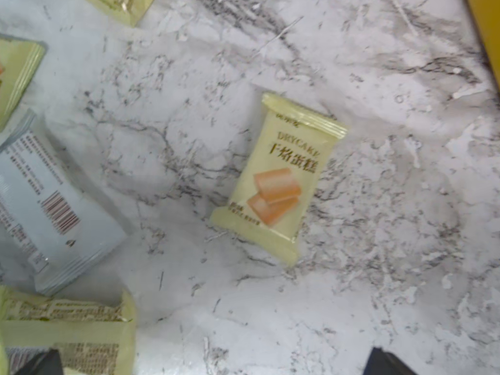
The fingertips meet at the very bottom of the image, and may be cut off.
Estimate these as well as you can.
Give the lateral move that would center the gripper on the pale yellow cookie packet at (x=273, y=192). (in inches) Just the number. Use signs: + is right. 1.5
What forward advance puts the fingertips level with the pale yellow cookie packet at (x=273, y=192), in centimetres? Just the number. 10.0
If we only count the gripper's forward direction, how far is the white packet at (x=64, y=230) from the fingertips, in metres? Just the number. 0.082
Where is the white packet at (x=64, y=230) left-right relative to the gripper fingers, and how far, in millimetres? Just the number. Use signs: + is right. -77
